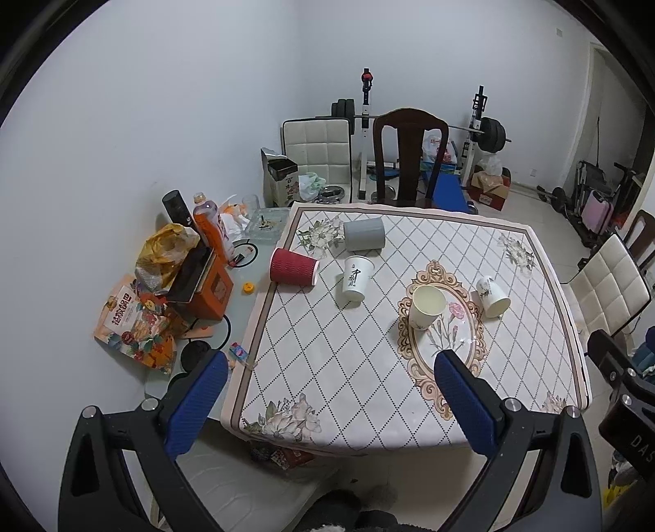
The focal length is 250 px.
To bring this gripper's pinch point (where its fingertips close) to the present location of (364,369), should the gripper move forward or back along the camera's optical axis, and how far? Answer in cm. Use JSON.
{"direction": "forward", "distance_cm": 34.7}

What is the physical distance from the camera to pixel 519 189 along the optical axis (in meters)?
2.14

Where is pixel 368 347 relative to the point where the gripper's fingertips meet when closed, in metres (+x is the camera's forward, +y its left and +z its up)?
(0.377, -0.082, -0.111)

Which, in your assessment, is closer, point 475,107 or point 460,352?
point 460,352

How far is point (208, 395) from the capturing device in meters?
0.09

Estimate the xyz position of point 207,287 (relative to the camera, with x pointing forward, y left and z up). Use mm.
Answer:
(511, 268, -22)

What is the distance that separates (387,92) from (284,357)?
88.90 inches

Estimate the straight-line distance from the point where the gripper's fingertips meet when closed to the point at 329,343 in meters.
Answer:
0.40

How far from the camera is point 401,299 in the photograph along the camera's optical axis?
57.7cm

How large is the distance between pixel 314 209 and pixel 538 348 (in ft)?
2.60

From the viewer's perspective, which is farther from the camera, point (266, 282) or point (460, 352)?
point (266, 282)

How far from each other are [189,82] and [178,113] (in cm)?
11.8

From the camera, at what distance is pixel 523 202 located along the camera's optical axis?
202.8 centimetres

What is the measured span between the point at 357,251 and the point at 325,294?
15.9 centimetres

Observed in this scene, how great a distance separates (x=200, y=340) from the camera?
530 millimetres

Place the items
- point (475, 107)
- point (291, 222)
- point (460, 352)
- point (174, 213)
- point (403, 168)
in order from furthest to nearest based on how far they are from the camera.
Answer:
point (475, 107) > point (403, 168) > point (291, 222) > point (174, 213) > point (460, 352)

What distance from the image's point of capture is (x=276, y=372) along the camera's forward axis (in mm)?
484

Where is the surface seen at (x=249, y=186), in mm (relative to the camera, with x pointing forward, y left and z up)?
(1037, 355, 410)

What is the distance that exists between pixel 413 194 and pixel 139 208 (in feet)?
4.32

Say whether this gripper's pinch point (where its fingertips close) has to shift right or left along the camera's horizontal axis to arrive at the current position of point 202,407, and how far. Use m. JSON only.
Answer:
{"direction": "left", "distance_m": 0.050}

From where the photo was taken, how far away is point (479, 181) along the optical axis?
6.068 feet

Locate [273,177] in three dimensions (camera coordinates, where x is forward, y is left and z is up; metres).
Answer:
(1.138, 0.273, 0.490)

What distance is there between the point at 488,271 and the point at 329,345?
48.6cm

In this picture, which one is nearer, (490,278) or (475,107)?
(490,278)

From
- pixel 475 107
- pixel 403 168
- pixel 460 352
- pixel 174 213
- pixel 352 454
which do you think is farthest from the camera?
pixel 475 107

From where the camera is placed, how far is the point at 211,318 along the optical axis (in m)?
0.57

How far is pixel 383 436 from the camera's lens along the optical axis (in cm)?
38.8
